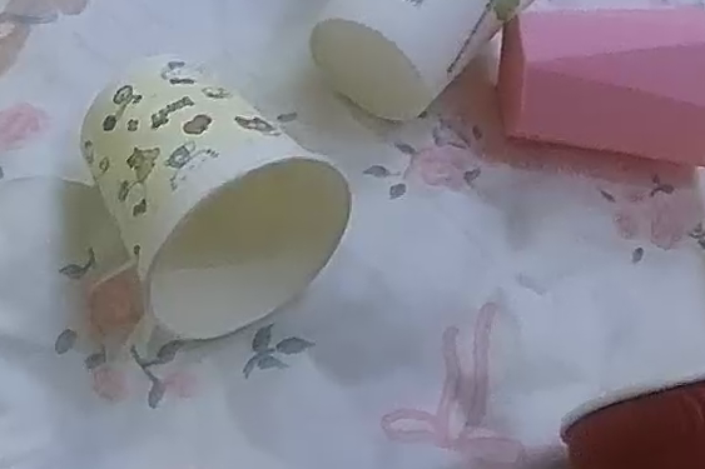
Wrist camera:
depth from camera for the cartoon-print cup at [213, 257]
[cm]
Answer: around 23.7 cm
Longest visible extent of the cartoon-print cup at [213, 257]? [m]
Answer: around 0.091 m
